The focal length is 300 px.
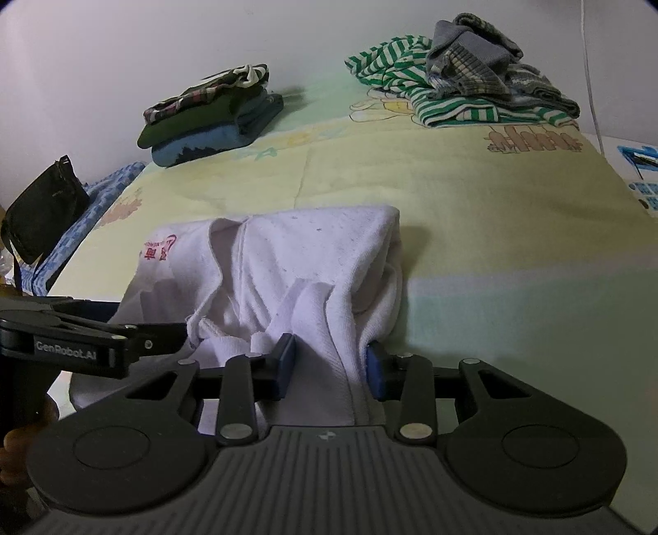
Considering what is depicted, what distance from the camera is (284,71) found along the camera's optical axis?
1.835ft

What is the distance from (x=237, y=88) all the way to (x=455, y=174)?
14.29 inches

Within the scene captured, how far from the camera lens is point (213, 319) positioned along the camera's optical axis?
158 mm

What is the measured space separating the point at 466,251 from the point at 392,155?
156mm

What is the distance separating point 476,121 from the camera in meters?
0.32

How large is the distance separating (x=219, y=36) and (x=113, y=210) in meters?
0.43

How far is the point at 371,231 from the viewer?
0.15 metres

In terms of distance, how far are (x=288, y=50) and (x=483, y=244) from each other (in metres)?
0.58

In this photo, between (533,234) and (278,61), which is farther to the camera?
(278,61)

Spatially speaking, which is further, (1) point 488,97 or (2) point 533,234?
(1) point 488,97

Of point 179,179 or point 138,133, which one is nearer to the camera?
point 179,179

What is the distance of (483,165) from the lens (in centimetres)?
25.9

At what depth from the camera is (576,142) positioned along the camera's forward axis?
0.25 m

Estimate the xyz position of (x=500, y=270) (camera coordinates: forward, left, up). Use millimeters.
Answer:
(179, -114, -2)

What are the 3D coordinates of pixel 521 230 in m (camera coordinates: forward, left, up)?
(0.196, -0.145, 0.028)

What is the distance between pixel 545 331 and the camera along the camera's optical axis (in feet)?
0.47

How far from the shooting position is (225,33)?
1.621 feet

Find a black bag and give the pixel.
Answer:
(41, 210)
